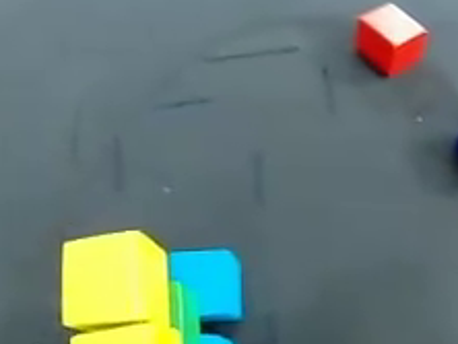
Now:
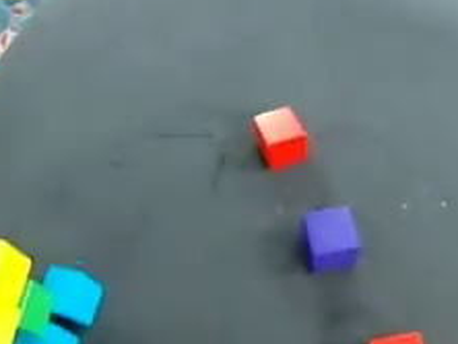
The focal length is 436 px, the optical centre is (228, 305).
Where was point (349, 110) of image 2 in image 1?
[431, 4]
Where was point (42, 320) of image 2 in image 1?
[198, 332]
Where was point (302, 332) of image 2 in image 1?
out of view
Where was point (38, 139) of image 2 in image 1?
[49, 103]
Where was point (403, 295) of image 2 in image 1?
out of view
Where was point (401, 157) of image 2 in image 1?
out of view
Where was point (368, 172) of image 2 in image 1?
out of view
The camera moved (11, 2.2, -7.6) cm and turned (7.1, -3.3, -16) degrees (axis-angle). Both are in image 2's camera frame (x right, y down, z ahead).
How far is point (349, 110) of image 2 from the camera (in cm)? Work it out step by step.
Match in image 1: (431, 4)
Lens distortion: too large to triangulate
Estimated depth ≈ 31.7 cm
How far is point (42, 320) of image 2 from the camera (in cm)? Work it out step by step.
Match in image 1: (198, 332)
Lens distortion: too large to triangulate
Estimated depth ≈ 25.8 cm
